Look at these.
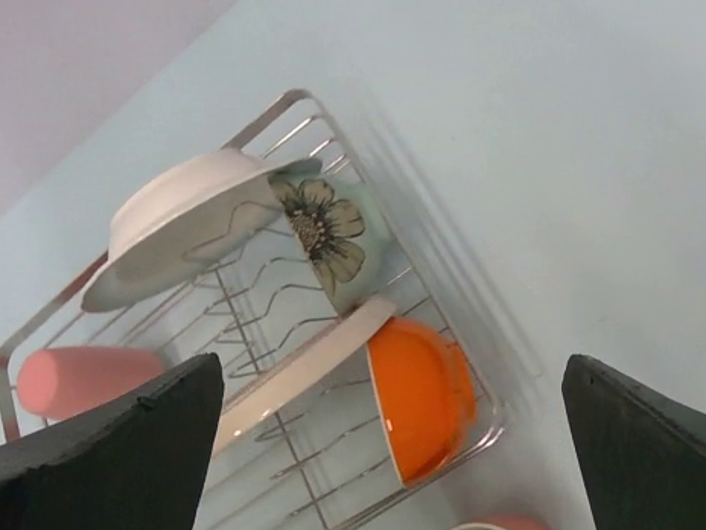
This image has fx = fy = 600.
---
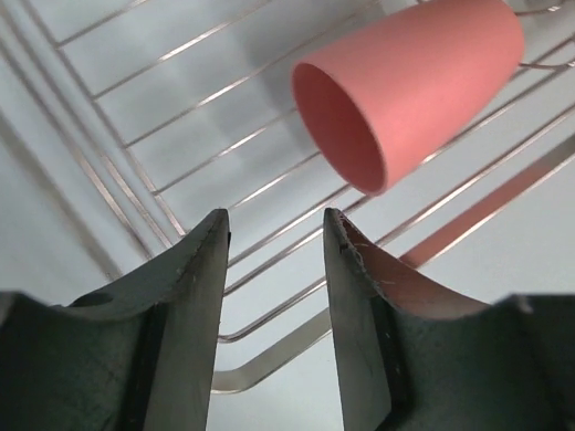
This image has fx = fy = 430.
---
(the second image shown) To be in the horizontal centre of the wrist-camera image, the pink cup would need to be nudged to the left.
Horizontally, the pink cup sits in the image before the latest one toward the left.
